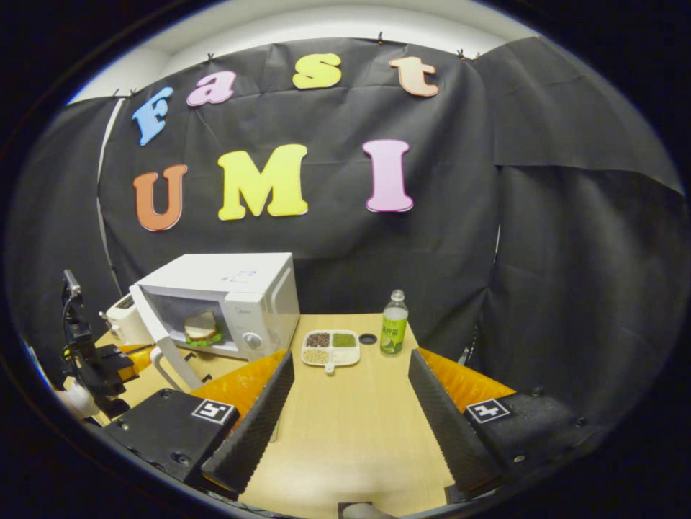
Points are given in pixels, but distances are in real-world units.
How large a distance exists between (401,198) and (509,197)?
0.432m

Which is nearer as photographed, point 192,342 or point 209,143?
point 192,342

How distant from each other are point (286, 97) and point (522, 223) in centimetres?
104.9

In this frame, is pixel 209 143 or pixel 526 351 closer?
pixel 526 351

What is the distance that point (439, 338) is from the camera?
0.999 meters

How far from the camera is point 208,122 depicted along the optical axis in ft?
2.208

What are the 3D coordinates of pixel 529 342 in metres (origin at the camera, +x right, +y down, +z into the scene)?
(0.685, 0.340, 0.599)

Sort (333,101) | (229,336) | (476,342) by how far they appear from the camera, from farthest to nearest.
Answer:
(476,342), (333,101), (229,336)

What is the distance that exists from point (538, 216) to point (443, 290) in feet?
1.704

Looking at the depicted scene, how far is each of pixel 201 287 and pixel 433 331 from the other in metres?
0.964

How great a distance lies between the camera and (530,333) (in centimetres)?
59.9

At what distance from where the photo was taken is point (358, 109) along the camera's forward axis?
2.335 ft

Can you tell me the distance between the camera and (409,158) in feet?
2.477

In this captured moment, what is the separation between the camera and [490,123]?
2.111ft

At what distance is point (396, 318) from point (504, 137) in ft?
2.804

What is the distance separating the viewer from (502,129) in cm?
60.0

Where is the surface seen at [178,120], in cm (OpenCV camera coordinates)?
(-73.7, -71.0, 63.1)

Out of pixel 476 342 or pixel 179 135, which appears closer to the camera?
pixel 179 135

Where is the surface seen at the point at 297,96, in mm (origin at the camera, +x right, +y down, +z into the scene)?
(-187, -739, 685)

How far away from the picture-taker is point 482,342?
918mm

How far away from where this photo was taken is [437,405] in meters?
0.082

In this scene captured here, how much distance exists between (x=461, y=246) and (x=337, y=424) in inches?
31.67

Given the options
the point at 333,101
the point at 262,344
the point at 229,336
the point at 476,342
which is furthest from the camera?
the point at 476,342
